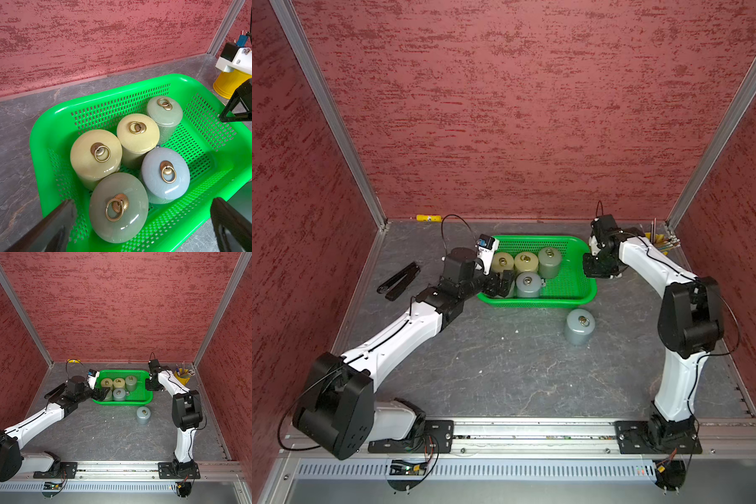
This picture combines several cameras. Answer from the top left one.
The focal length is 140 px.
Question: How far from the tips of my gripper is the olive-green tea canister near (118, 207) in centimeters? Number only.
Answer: 10.5

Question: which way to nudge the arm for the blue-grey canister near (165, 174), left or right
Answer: right

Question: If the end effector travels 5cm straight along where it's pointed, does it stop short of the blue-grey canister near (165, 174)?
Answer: Yes

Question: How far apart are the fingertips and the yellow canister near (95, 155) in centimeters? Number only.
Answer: 14.2

